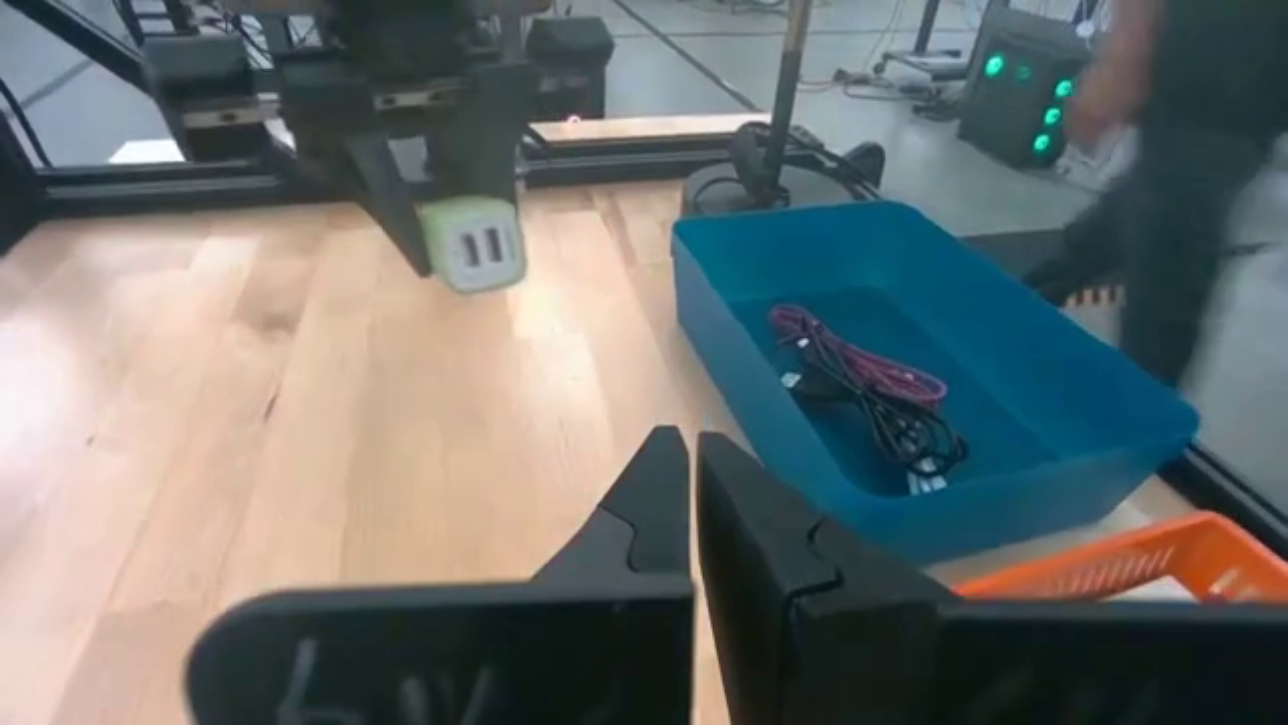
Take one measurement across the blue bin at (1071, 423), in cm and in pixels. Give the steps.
Real size ≈ 29.1 cm
Opposite edges: (679, 224), (1094, 518)
Size in the image = sqrt((1094 - 679)^2 + (518 - 224)^2) = 509 px
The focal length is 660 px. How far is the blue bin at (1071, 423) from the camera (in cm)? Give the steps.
Distance from the camera = focal length * real size / size in the image = 660 * 29.1 / 509 = 37.7 cm
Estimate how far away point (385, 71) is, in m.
0.264
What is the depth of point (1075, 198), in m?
2.928
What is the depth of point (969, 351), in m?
0.432
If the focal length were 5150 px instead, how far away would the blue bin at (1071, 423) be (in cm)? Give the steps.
Distance from the camera = focal length * real size / size in the image = 5150 * 29.1 / 509 = 294.4 cm
